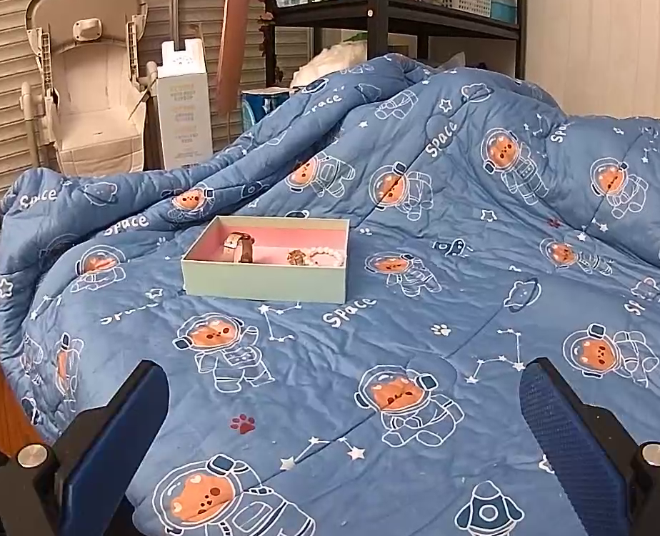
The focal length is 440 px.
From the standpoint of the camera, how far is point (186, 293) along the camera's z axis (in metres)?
0.534

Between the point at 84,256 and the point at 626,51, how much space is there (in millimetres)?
1579

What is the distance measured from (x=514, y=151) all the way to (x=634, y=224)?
0.750ft

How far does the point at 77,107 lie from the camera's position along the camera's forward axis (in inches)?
54.41

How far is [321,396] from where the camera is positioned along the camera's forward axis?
1.244 ft

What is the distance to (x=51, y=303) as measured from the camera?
51.2 centimetres

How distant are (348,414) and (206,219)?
0.473 metres

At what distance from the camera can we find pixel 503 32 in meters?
1.257

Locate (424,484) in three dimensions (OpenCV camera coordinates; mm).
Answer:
(68, 159, 289)

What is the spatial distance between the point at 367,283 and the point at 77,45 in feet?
4.805

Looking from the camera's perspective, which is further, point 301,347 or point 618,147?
point 618,147

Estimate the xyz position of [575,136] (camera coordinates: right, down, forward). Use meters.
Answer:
(0.420, -0.220, 0.643)

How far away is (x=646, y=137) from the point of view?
59.9cm

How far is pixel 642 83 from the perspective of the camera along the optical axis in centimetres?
106.9

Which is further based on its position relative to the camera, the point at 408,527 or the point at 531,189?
the point at 531,189

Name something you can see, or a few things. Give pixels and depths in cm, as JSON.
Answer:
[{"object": "box", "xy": [263, 279], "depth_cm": 50.9}]

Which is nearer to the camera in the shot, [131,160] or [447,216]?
[447,216]

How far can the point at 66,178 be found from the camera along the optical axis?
0.599 meters
